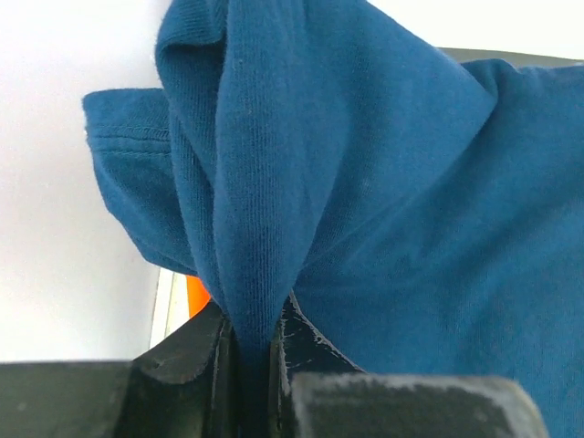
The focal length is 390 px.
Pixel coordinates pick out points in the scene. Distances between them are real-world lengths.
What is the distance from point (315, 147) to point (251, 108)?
3.1 centimetres

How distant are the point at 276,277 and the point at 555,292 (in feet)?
0.46

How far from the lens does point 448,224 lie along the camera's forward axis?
6.74 inches

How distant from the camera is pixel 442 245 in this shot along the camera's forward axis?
17.1cm

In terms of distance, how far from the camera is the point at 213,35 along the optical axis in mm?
100

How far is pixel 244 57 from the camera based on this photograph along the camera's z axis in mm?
94

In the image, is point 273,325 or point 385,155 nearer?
point 273,325

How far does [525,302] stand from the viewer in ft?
0.55

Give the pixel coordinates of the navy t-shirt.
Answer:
(271, 182)

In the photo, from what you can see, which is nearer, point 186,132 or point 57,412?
point 57,412

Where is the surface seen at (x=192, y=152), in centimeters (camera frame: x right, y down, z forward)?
(-2.8, -1.9, 11.0)

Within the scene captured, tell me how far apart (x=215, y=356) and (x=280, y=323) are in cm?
2.4

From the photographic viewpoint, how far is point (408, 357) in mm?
164

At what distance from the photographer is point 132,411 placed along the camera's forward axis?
0.04m

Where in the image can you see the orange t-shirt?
(199, 294)

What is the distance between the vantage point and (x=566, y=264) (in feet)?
0.56

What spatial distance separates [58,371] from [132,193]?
9.3 cm

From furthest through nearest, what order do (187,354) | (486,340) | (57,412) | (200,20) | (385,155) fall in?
(486,340) → (385,155) → (200,20) → (187,354) → (57,412)

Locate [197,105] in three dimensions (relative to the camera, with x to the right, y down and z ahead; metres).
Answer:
(-0.026, -0.031, 0.106)
